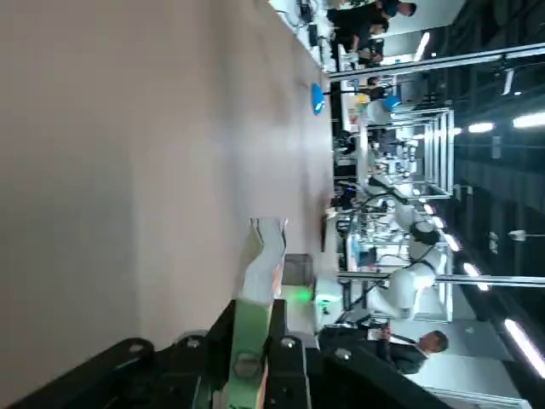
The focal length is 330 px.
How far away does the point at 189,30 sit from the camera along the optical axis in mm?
506

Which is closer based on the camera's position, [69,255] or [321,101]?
[69,255]

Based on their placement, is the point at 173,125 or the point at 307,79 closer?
the point at 173,125

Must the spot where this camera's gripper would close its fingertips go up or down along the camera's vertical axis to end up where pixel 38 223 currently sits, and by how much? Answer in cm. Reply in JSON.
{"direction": "up", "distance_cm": 3.8}

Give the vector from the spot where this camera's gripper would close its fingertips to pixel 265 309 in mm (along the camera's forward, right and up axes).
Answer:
(-33, 5, 13)

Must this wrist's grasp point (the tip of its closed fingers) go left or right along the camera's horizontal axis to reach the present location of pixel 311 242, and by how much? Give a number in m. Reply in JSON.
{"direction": "right", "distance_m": 0.156}

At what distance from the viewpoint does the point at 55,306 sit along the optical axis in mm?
290

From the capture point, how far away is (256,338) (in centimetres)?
12.1

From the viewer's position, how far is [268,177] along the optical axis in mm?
843

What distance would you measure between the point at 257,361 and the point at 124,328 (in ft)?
0.995

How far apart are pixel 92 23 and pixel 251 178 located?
1.445 feet

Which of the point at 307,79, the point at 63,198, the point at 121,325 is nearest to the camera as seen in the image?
the point at 63,198

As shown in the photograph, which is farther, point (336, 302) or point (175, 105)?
point (336, 302)

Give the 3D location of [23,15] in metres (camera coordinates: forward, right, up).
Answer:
(0.270, -0.205, 0.159)

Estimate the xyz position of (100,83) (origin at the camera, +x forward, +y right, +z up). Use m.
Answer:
(0.342, -0.182, 0.132)

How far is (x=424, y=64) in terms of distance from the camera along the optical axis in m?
1.733

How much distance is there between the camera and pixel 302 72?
1244mm

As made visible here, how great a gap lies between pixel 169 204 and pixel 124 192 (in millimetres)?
82

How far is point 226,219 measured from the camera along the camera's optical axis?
0.616m

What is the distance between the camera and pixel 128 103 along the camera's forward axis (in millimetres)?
380

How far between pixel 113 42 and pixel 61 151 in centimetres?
14.6

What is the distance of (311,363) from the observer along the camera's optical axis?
0.341 feet

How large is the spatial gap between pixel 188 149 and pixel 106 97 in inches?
6.32

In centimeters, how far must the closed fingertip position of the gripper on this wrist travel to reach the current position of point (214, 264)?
42.3

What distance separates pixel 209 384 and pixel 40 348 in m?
0.263

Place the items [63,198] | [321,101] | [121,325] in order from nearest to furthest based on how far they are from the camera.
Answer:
[63,198], [121,325], [321,101]

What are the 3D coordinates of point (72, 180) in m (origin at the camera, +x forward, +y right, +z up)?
(0.309, -0.190, 0.027)
